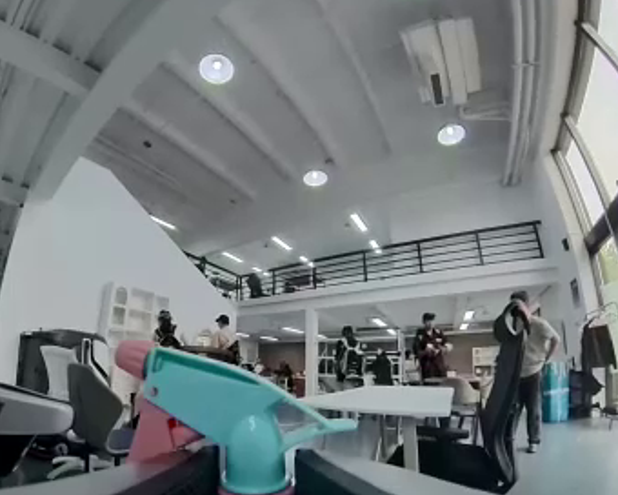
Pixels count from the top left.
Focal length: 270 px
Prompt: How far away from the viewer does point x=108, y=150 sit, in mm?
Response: 5389 mm.

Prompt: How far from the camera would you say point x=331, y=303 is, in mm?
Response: 6126 mm.

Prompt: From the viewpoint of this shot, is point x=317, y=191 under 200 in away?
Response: No.

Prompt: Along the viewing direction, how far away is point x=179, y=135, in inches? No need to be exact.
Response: 223 in.

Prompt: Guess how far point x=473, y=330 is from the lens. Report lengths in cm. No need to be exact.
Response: 676 cm.

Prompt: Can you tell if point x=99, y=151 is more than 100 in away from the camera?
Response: Yes.

